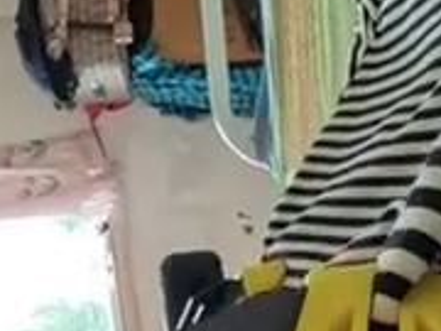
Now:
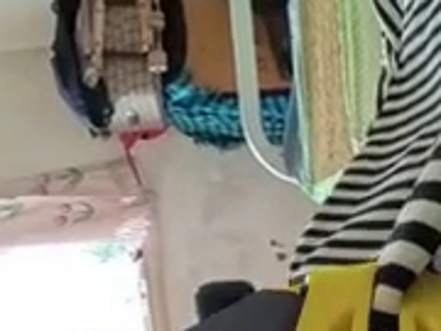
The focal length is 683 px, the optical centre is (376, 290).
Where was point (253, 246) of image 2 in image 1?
[220, 218]
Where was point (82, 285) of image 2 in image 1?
[47, 257]
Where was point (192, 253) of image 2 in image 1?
[158, 225]
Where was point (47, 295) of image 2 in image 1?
[12, 268]
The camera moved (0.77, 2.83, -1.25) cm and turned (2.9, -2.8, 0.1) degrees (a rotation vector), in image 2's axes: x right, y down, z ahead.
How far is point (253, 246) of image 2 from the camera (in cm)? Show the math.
In image 1: (220, 218)
Lens distortion: small
With the camera's turn undone = (220, 218) rotated by (-2.9, 2.8, -0.1) degrees = (255, 254)
Parallax in y = 254 − 246 = 8 px, too small to triangulate
Depth ≈ 284.6 cm
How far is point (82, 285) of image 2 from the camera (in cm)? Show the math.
In image 1: (47, 257)
Lens distortion: too large to triangulate
Depth ≈ 282.6 cm
